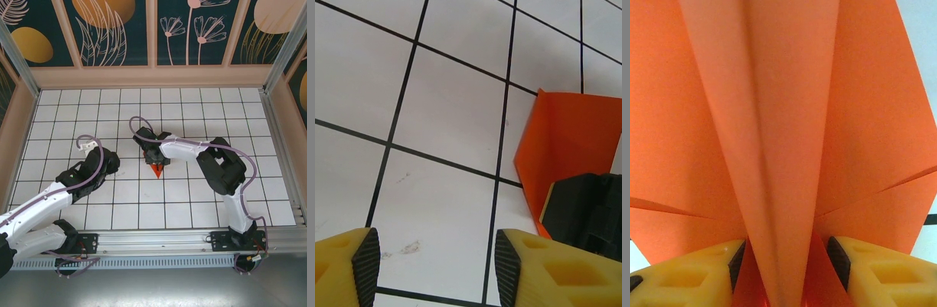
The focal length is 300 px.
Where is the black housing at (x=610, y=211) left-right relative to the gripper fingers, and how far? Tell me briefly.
From here, 0.11 metres right.
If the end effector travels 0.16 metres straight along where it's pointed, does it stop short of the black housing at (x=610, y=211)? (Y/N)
N
